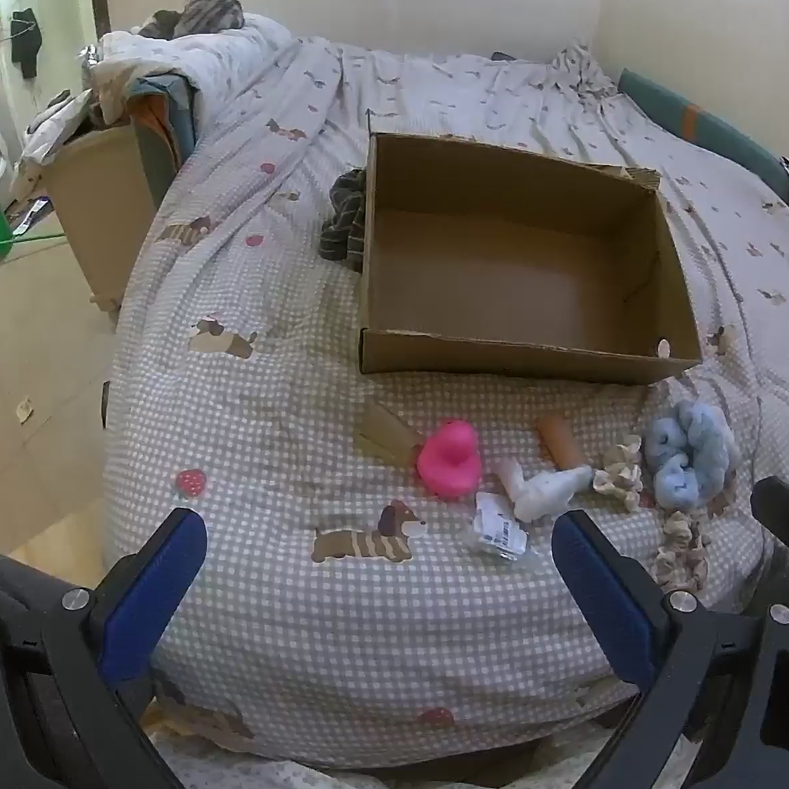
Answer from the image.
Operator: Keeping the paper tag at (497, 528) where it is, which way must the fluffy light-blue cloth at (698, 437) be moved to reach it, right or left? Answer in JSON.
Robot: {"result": "left"}
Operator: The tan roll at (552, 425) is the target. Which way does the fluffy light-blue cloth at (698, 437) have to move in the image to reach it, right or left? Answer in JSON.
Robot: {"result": "left"}
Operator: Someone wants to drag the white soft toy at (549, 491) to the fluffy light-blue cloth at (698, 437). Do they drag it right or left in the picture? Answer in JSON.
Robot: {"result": "right"}
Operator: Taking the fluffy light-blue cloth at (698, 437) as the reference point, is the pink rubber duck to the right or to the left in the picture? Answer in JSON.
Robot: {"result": "left"}
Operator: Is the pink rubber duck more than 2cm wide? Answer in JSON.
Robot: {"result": true}
